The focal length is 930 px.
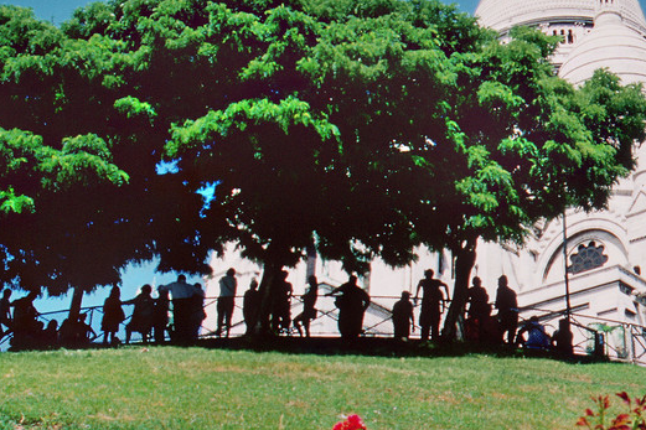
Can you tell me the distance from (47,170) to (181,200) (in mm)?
3720

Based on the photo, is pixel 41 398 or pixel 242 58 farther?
pixel 242 58

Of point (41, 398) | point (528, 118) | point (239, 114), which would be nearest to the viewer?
point (41, 398)

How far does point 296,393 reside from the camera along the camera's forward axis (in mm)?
11748

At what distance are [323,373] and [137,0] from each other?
30.1 feet

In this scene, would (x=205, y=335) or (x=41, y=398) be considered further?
(x=205, y=335)

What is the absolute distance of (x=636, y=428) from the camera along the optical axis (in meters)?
3.74

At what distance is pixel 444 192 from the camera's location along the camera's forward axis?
18.4 meters

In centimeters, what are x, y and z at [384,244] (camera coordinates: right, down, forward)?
(137, 65, 2046)

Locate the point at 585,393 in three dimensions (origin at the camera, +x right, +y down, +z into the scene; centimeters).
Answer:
(380, 258, 1320)

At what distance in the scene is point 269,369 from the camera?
1371 cm

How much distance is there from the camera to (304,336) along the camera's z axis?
1897 centimetres

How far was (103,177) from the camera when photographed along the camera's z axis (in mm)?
17440

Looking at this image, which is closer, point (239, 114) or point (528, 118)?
point (239, 114)

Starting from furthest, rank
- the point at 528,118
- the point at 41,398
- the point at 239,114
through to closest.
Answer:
the point at 528,118, the point at 239,114, the point at 41,398

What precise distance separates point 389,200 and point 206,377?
24.6 ft

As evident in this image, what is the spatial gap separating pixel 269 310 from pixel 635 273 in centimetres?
2266

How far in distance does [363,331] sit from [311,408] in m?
9.70

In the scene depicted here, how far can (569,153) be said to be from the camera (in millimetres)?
19142

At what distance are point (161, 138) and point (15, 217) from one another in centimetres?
308

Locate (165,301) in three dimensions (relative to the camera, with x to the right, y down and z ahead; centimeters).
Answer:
(-303, 169, 1836)

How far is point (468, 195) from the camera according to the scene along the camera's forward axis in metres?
17.9

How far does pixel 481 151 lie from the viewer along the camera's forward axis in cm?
1818
